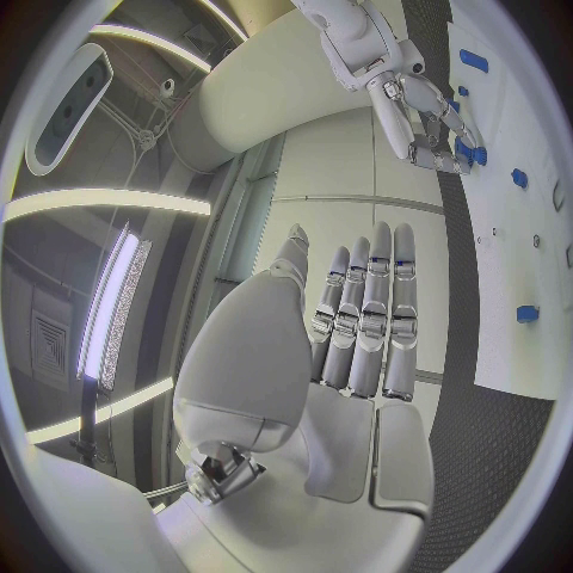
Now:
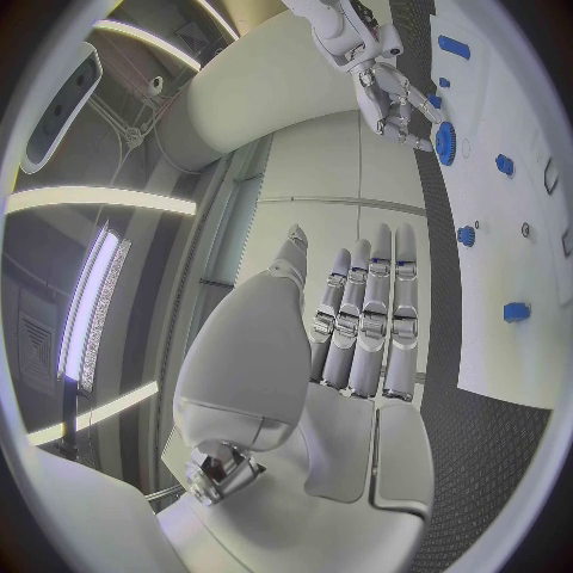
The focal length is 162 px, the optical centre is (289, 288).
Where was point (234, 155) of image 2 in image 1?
[246, 155]
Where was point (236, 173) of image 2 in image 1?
[249, 172]
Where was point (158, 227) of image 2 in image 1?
[173, 227]
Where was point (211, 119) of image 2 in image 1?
[224, 120]
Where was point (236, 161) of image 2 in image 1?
[249, 161]
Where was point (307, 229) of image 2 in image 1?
[322, 228]
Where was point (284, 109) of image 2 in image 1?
[296, 107]
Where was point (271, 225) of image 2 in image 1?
[286, 223]
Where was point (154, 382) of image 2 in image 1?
[169, 378]
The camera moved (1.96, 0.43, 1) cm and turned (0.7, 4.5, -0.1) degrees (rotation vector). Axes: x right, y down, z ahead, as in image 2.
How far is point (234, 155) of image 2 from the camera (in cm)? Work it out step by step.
In image 1: (246, 155)
Lens distortion: too large to triangulate
Depth by eye ≈ 184.7 cm
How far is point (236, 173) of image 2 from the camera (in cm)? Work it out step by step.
In image 1: (249, 172)
Lens distortion: too large to triangulate
Depth by eye ≈ 198.1 cm
